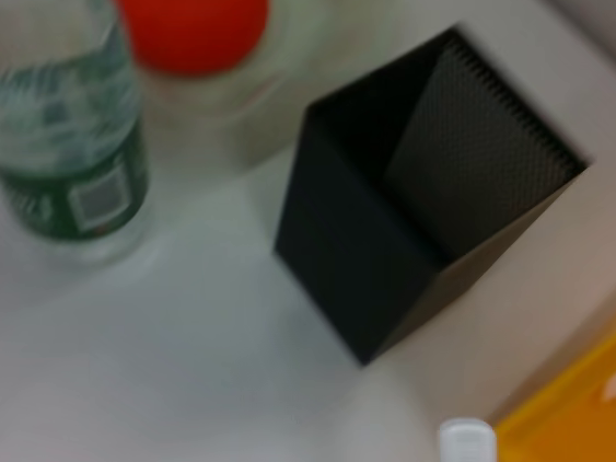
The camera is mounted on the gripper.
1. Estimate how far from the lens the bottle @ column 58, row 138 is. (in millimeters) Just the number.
220
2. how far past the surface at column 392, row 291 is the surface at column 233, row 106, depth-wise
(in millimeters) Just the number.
115
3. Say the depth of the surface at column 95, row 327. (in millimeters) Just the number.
289
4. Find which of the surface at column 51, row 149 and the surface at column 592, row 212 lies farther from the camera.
surface at column 592, row 212
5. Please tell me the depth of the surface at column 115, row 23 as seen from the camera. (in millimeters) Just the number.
213
